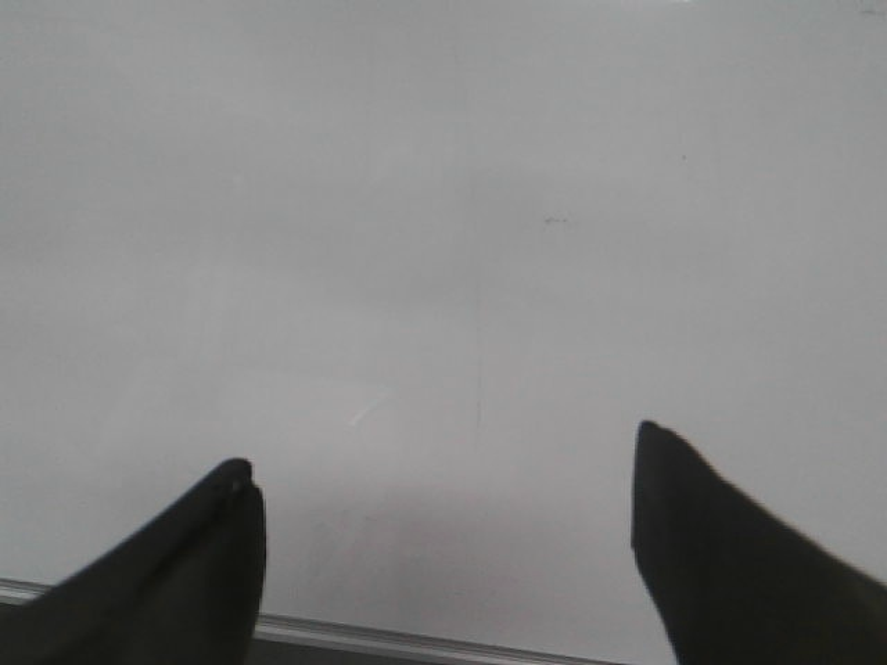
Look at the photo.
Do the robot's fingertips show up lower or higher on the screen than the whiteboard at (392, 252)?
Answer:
lower
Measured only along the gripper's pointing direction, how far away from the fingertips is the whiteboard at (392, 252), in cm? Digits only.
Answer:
18.2
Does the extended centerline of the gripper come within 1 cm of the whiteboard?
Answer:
nope
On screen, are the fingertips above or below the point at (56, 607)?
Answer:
above
